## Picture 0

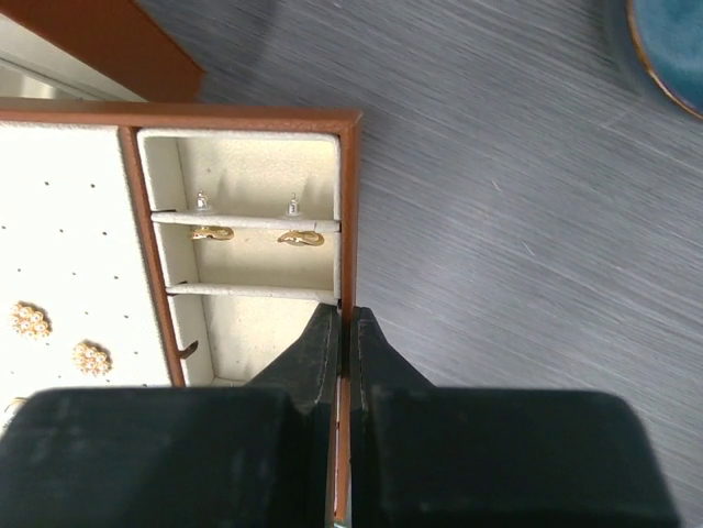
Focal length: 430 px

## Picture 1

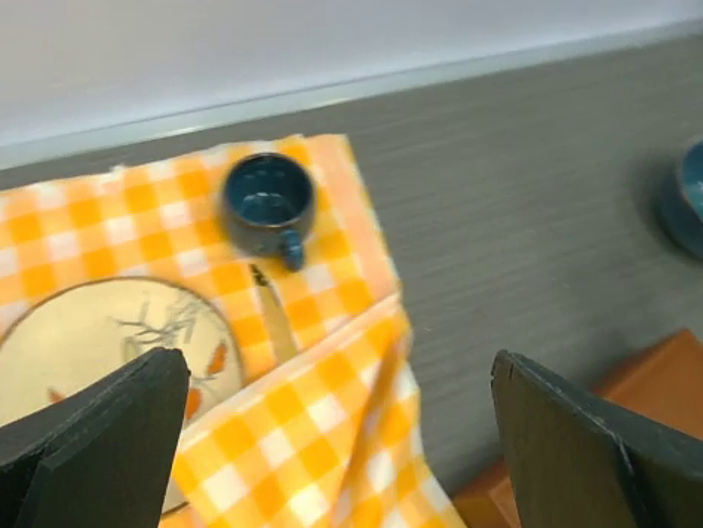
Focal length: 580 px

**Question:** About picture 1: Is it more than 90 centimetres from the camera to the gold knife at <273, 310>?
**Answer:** Nope

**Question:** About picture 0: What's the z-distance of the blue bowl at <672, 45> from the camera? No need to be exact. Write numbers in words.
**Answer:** Twenty-three centimetres

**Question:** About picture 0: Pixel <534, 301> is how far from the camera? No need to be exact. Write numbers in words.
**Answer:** Twenty-nine centimetres

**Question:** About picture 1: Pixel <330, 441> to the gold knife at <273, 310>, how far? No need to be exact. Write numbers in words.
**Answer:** Twelve centimetres

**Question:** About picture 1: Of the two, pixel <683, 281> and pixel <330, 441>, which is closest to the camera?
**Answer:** Pixel <330, 441>

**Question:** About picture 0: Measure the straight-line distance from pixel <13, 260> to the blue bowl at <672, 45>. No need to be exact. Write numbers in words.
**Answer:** Thirty-two centimetres

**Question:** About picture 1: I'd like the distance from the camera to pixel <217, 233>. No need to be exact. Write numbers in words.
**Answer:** Fifty-four centimetres

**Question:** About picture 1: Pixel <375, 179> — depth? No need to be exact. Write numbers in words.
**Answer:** Fifty-nine centimetres

